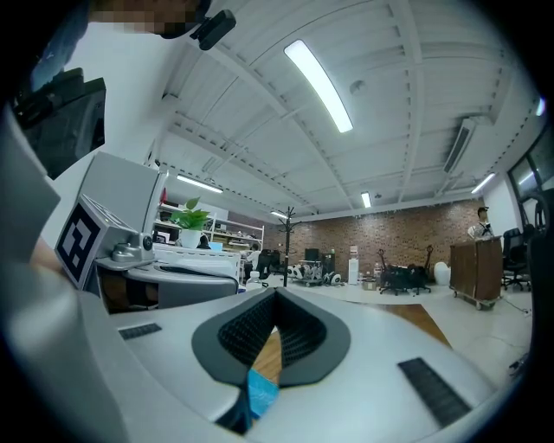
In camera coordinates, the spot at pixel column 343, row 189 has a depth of 3220 mm.
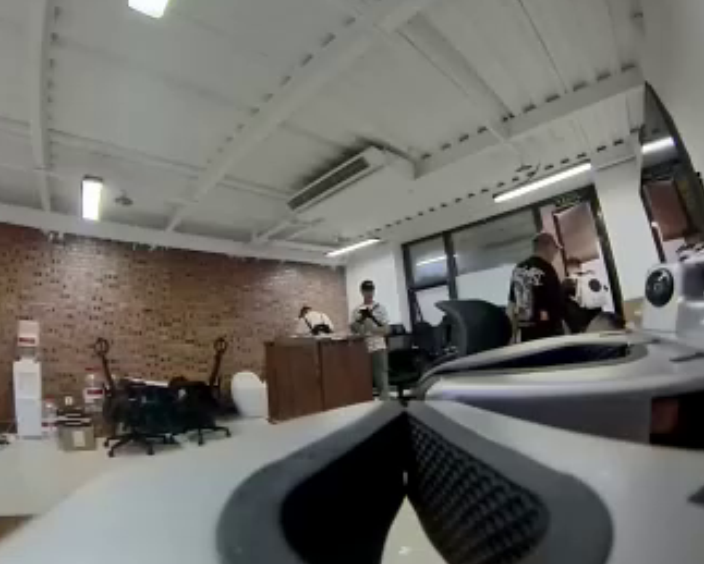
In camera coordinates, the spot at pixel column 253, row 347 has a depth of 5161 mm.
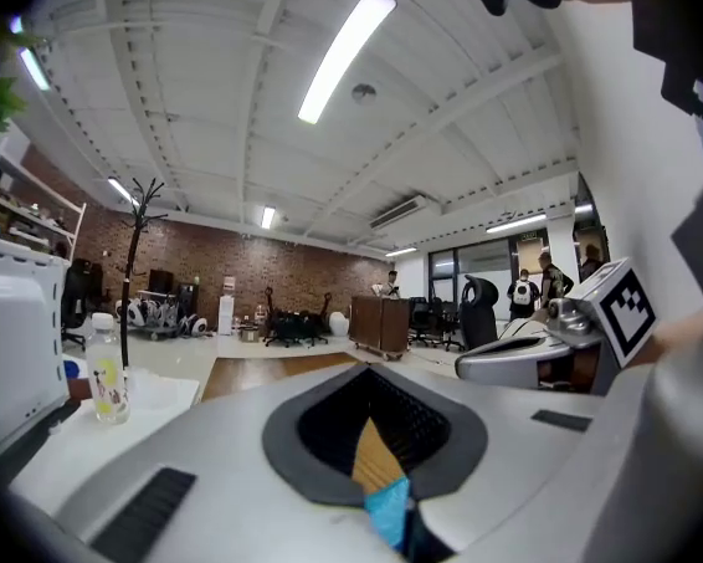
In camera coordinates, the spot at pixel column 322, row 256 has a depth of 5332 mm.
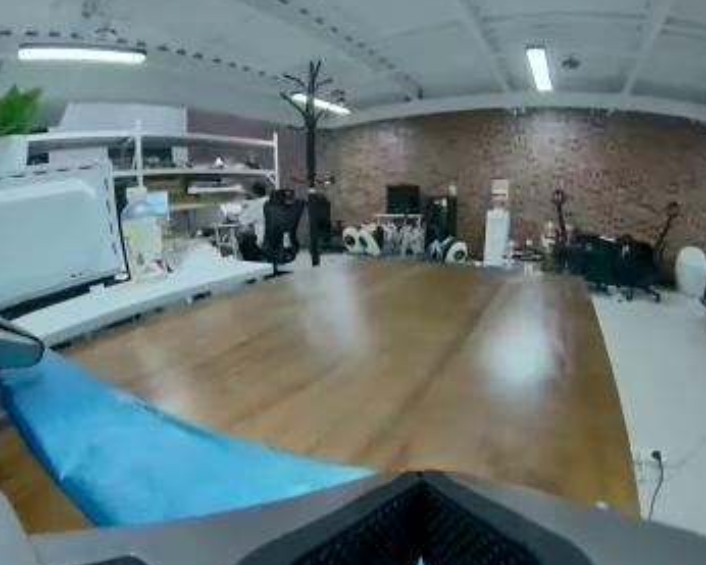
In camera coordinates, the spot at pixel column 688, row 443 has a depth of 684 mm.
